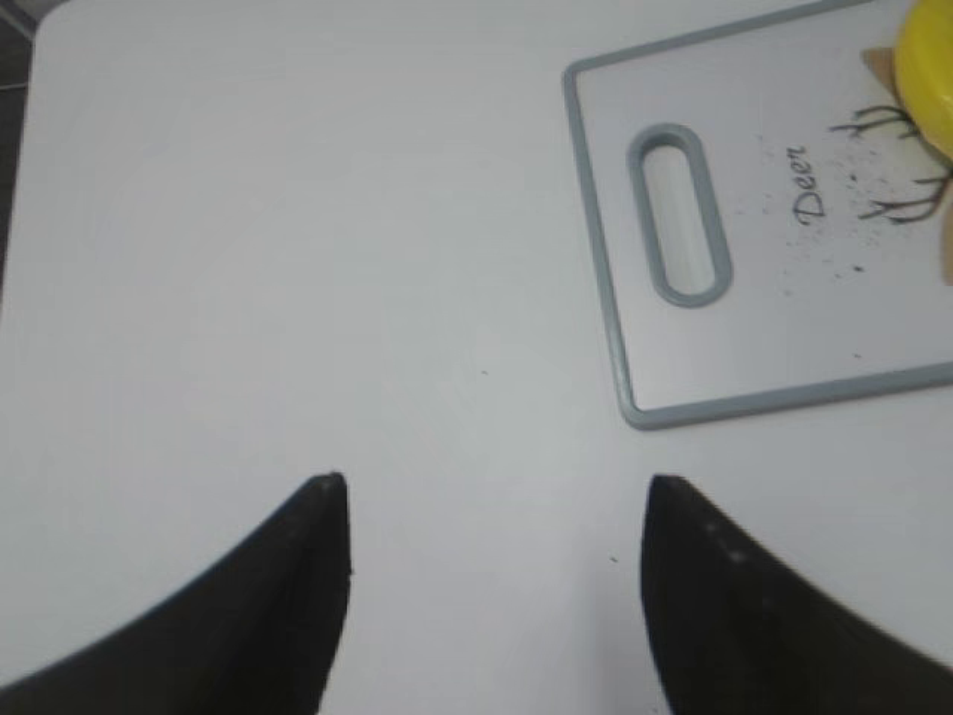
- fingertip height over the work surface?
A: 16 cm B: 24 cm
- B
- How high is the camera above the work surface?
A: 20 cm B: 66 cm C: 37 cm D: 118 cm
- C
